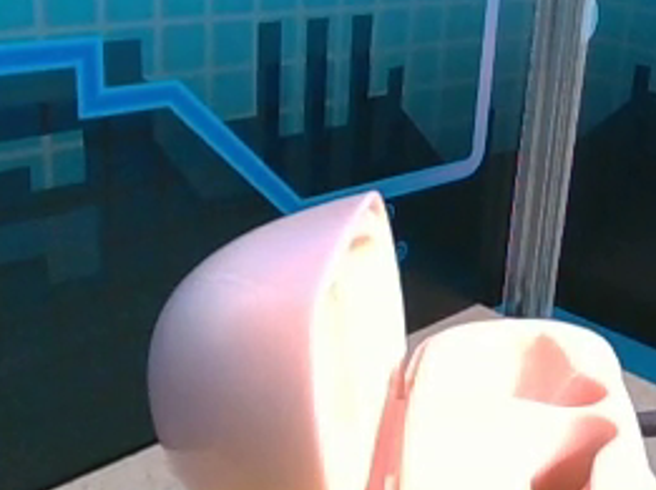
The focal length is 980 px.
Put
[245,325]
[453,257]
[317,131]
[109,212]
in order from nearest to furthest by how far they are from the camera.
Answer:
[245,325], [109,212], [317,131], [453,257]

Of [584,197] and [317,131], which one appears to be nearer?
[317,131]

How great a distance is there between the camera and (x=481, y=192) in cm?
91.0

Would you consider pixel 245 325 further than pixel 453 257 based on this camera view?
No

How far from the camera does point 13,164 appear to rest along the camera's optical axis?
610mm

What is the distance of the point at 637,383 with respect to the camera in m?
0.82

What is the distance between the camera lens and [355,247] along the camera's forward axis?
0.09m

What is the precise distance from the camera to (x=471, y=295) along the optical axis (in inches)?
37.37

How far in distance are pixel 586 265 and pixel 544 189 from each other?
0.09m

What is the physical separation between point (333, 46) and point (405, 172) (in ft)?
0.47

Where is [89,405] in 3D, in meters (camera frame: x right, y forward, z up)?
(-0.154, 0.698, -0.106)

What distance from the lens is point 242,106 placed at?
0.70m

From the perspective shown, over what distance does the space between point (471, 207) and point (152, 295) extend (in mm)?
329

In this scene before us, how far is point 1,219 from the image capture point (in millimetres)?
615

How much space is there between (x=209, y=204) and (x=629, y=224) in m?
0.40

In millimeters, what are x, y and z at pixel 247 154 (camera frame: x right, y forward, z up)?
(-55, 717, 65)

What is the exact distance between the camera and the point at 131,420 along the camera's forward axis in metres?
0.73

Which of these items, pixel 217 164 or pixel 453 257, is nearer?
pixel 217 164

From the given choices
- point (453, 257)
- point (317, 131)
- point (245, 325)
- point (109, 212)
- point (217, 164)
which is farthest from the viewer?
point (453, 257)

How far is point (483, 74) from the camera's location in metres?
0.86

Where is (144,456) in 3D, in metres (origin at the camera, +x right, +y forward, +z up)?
(-0.124, 0.731, -0.147)

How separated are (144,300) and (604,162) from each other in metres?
0.44
